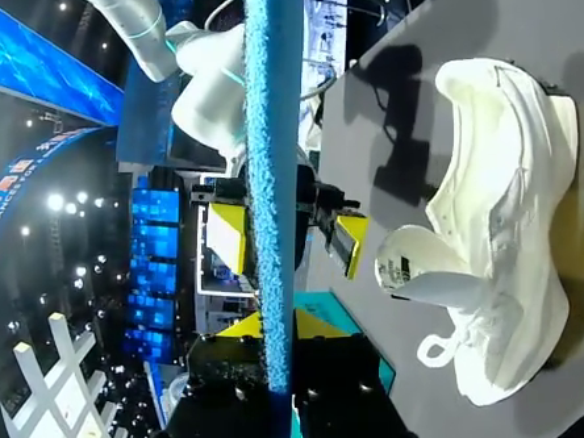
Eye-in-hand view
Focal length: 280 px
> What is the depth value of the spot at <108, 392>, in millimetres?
Looks like 4700 mm.
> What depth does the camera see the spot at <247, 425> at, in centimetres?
Close to 5.7 cm.
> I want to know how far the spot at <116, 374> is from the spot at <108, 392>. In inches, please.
~22.8 in
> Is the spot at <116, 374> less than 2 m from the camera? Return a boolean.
false
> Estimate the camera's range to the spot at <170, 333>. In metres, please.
5.723 m from the camera.
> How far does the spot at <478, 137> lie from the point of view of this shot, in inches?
Maybe 7.1 in.
